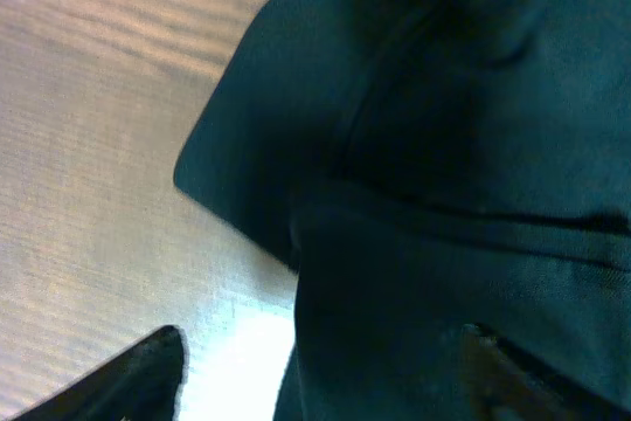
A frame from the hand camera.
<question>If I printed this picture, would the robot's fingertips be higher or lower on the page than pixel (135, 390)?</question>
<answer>higher</answer>
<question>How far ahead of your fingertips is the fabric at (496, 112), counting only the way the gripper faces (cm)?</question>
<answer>10.4</answer>
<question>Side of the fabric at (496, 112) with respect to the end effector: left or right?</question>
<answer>right</answer>
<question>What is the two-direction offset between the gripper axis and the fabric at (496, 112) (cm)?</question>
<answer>right 7.9, then up 3.6</answer>
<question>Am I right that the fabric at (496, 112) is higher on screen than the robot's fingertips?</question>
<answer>yes</answer>
